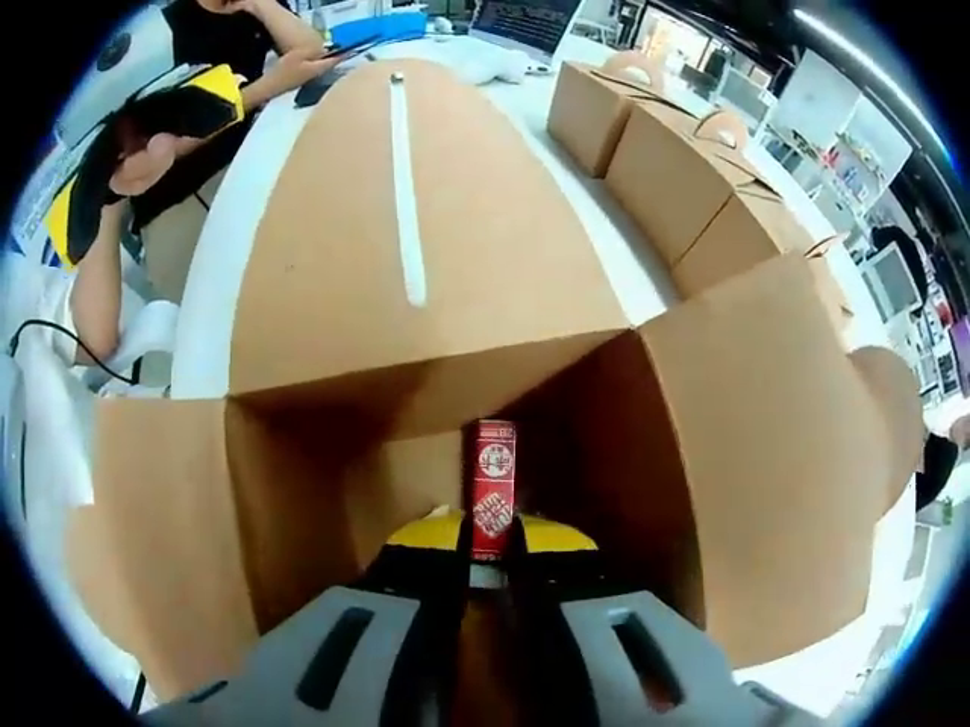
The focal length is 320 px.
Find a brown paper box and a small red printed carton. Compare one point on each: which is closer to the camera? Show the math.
Brown paper box: at (688, 443), depth ≈ 5.6 cm
Small red printed carton: at (493, 465), depth ≈ 11.6 cm
Depths: 5.6 < 11.6
Closer: brown paper box
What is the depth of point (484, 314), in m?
0.07
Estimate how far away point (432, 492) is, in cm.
12.4
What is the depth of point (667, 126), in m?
0.14
